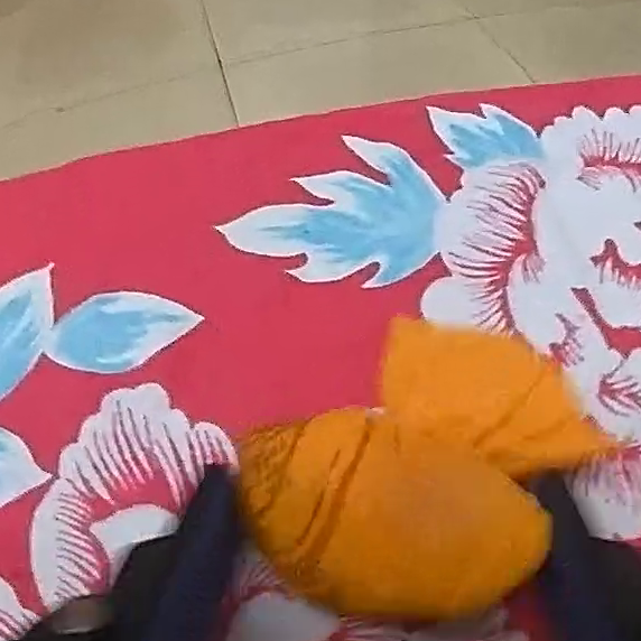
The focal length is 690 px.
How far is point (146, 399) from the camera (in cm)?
14.4
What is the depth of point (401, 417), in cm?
12.9
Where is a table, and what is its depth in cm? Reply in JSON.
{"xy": [176, 191], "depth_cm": 18.3}
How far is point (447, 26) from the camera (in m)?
1.236
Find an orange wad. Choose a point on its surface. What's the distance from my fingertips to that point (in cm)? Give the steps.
Where the fingertips would meet: pixel (390, 484), depth: about 13.1 cm
Orange wad: pixel (401, 505), depth: about 10.4 cm
Ahead = object depth - fingertip depth = 10.4 - 13.1 = -2.7 cm
Right of the fingertips: about 0.2 cm
Down from the fingertips: about -0.3 cm
Total distance = sqrt(ahead^2 + right^2 + down^2) = sqrt((-2.7)^2 + 0.2^2 + (-0.3)^2) = 2.7 cm
